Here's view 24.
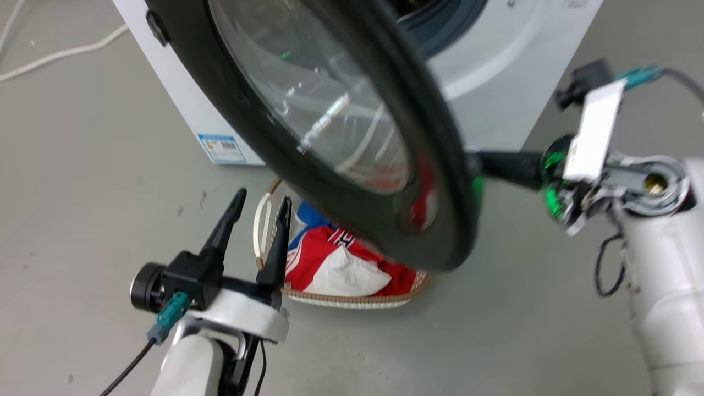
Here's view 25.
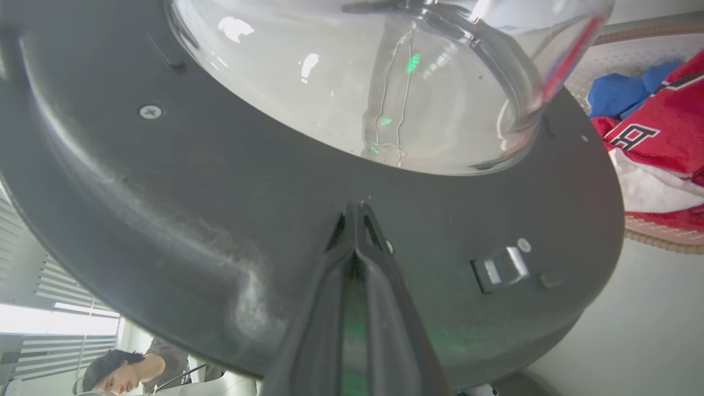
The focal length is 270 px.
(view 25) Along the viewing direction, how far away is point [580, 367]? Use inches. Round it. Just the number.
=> 18
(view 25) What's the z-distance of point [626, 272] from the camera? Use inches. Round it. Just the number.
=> 17
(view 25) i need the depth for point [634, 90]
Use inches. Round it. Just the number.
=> 14
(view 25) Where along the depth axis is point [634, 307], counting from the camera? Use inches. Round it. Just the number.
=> 16
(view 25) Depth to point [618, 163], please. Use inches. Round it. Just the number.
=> 14
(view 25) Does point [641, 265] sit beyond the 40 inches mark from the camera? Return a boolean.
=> false
